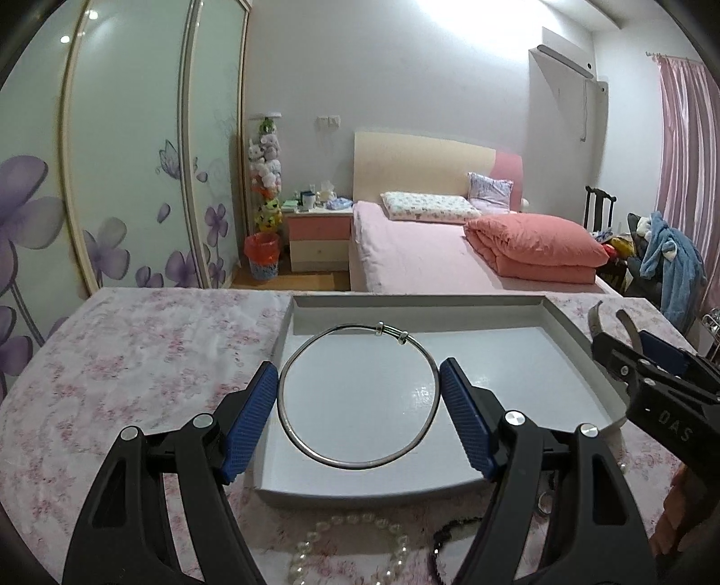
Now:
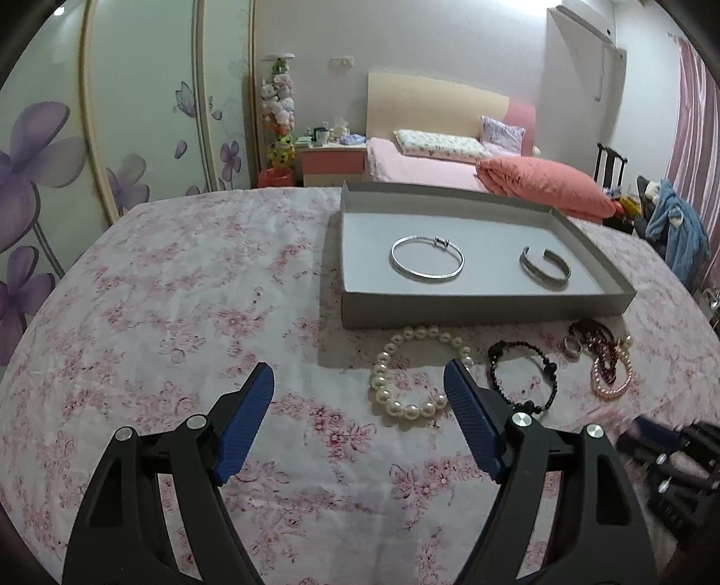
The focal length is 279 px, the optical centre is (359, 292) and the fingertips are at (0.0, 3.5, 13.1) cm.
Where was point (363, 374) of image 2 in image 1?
[284, 559]
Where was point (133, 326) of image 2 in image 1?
[81, 451]
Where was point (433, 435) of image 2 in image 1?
out of view
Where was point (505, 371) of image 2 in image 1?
[452, 553]
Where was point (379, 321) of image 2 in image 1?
[302, 506]
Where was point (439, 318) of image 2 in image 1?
[377, 502]
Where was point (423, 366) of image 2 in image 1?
[351, 554]
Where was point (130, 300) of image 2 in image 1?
[79, 419]
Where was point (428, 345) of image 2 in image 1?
[361, 530]
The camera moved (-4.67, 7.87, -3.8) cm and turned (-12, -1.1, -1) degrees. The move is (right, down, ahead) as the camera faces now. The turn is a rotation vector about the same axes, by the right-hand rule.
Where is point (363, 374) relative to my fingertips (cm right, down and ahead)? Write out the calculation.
Match in image 1: (284, 559)
Lens distortion: too large to triangulate
Depth by eye ≈ 17.0 cm
Right of the camera ≈ 0.3 cm
Down from the camera ≈ 5.2 cm
From the fingertips = (right, down, depth) - fingertips = (0.3, 5.2, 17.0) - (0.0, 3.5, 13.1) = (0.3, 1.7, 3.9) cm
Would the fingertips close on that exact spot? no
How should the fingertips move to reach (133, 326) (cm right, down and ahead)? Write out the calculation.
Match in image 1: (81, 451)
Lens distortion: too large to triangulate
Depth by eye ≈ 18.1 cm
Right of the camera ≈ -19.5 cm
Down from the camera ≈ 3.0 cm
From the fingertips = (right, down, depth) - fingertips = (-19.5, 3.0, 18.1) - (0.0, 3.5, 13.1) = (-19.5, -0.5, 5.0) cm
Would the fingertips close on that exact spot? no
